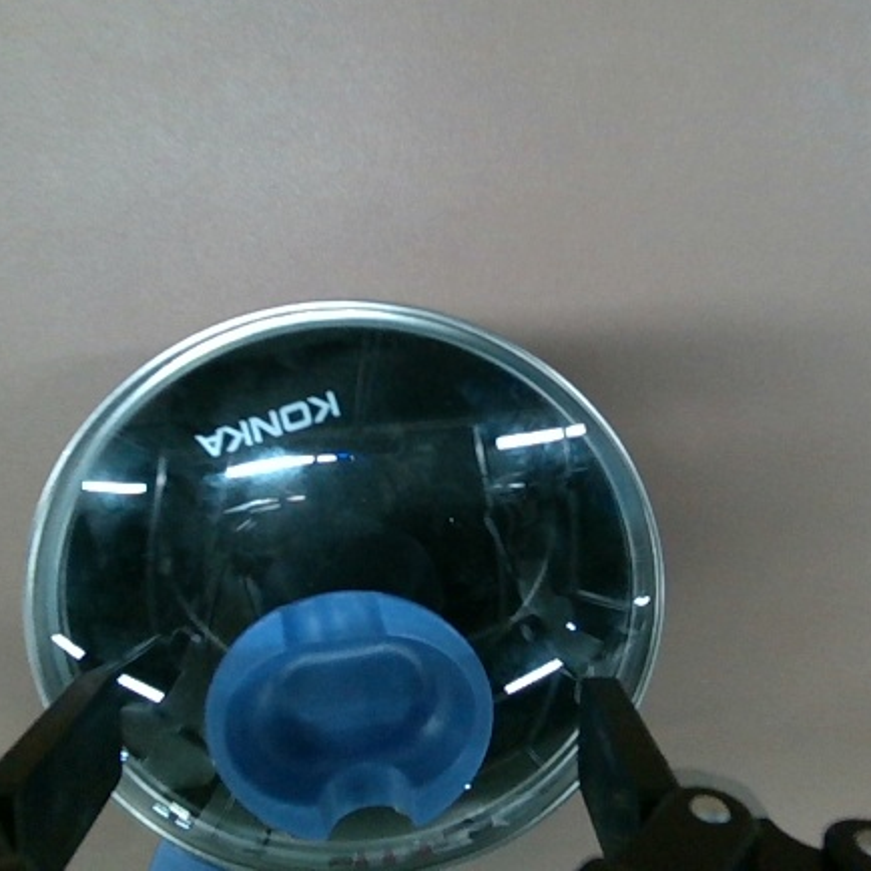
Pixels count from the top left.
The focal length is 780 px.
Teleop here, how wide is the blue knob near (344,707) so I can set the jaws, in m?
Maybe 0.061m.
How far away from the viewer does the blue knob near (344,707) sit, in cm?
Somewhere near 16.7cm.
